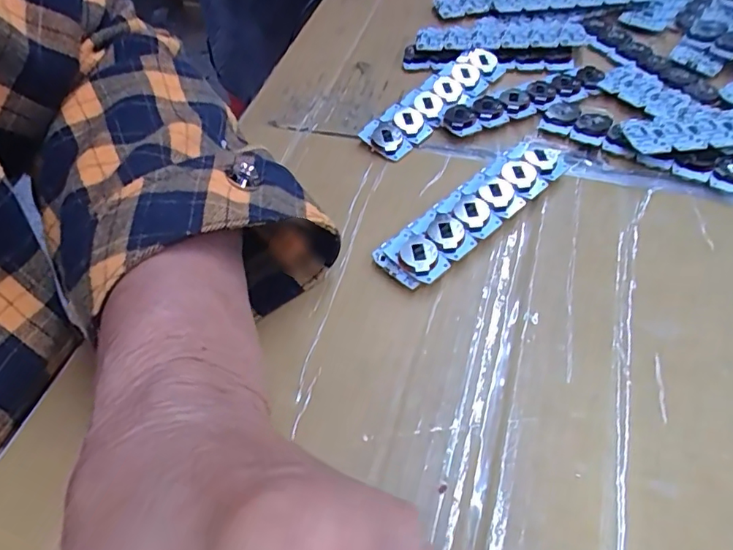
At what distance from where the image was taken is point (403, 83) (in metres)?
0.341

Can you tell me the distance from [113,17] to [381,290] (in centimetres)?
19.0

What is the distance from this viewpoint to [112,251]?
180 millimetres

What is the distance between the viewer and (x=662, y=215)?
25.7cm

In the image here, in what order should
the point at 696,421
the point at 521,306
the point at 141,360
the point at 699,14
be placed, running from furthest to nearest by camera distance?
1. the point at 699,14
2. the point at 521,306
3. the point at 696,421
4. the point at 141,360

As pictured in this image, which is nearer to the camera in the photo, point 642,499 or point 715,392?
point 642,499

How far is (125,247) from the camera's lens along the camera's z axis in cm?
17.9

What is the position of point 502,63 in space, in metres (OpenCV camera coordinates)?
(0.088, -0.136, 0.344)

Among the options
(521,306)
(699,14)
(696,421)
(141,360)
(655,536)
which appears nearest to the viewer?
(141,360)

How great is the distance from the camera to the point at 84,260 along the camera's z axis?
186 mm

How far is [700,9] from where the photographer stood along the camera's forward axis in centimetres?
36.3

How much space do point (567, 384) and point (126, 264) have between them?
16.9 cm

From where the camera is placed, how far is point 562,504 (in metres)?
0.183

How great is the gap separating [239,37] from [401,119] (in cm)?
57.6

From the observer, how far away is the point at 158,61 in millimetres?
261

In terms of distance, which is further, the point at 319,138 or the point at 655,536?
the point at 319,138

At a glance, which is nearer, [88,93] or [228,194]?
[228,194]

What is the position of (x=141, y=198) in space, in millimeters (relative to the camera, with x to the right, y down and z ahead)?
(-81, -28, 192)

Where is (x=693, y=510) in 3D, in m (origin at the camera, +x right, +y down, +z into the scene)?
(0.110, 0.079, 0.180)

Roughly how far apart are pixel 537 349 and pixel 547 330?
1.0 centimetres

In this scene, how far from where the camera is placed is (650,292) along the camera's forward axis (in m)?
0.236

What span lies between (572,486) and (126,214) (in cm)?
18.3

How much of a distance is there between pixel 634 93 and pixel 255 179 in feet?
0.766
